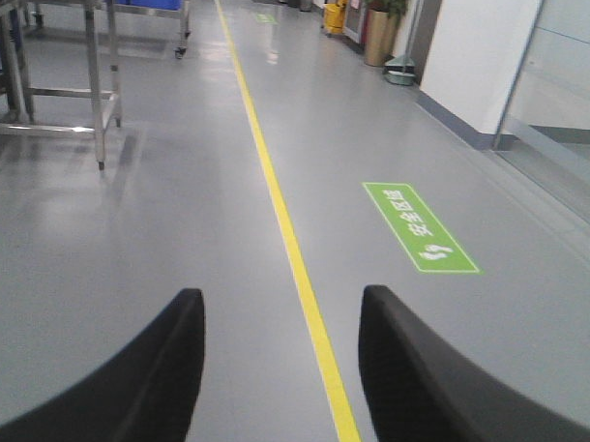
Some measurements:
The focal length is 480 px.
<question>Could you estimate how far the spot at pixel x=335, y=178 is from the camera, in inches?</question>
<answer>99.7 in.</answer>
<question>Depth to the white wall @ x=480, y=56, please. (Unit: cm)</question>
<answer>320.1 cm.</answer>
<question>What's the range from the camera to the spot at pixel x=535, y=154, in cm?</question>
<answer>289.0 cm.</answer>
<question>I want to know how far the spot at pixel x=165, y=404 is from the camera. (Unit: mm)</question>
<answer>83 mm.</answer>
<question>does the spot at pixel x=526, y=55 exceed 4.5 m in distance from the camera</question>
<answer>No.</answer>
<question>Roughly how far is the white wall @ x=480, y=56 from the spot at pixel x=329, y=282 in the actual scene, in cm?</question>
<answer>225.2 cm.</answer>
